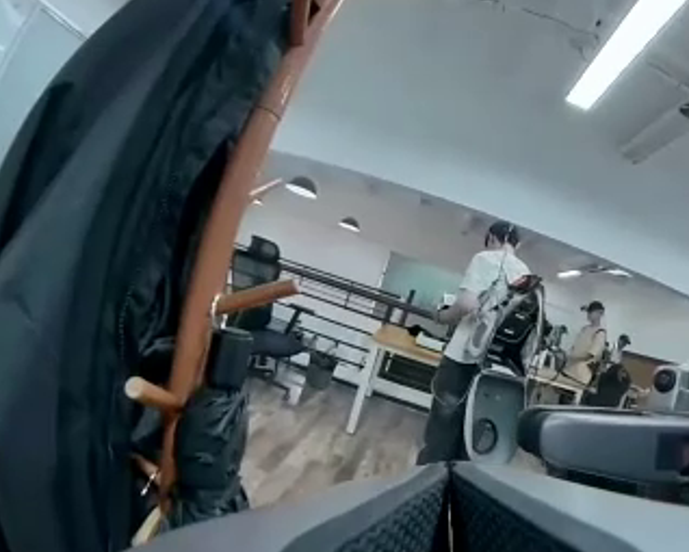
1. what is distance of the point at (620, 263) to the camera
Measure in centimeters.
260.9 centimeters
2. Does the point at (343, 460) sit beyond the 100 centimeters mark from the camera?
yes
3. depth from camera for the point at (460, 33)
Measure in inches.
101.7 inches
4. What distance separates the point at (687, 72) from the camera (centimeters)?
145.7 centimeters
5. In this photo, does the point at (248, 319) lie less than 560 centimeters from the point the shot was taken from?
yes
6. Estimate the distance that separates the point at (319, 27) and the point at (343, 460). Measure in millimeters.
2097 millimeters
